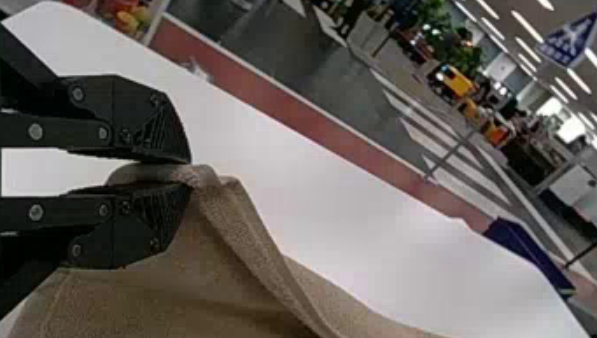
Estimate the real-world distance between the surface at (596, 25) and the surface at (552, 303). 9.8 feet.
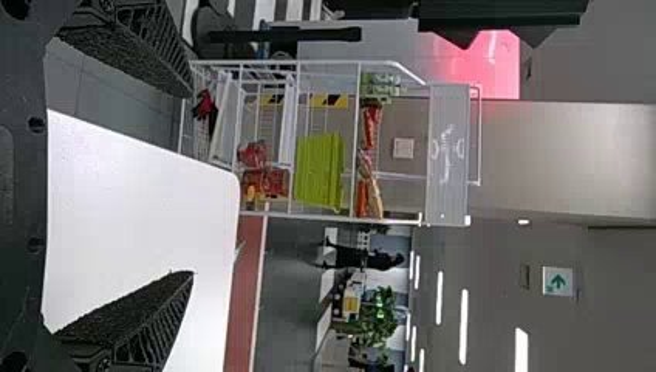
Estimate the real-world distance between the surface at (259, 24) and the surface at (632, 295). 10.3 feet.
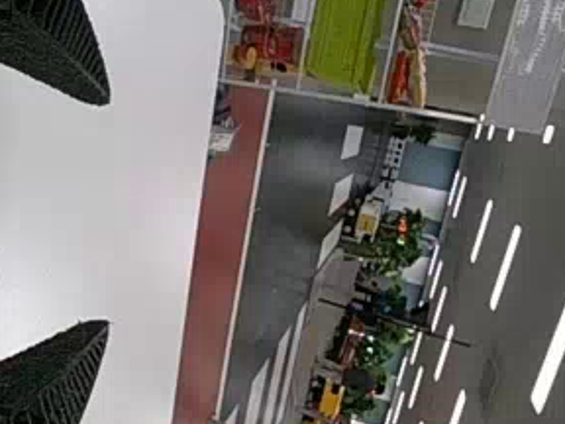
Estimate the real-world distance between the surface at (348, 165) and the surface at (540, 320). 12.9 feet.
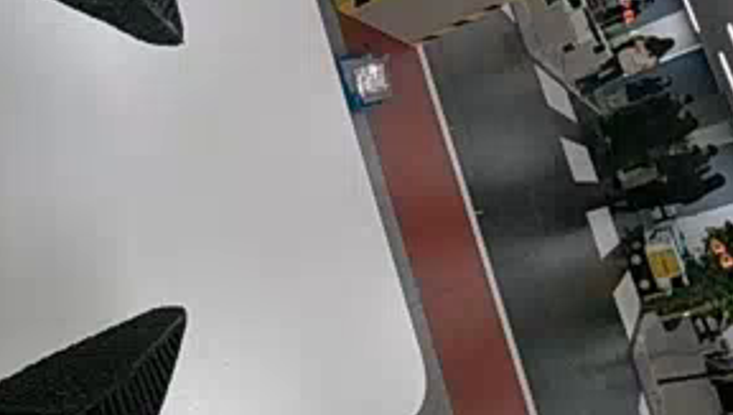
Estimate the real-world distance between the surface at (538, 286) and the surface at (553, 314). 0.9 feet.
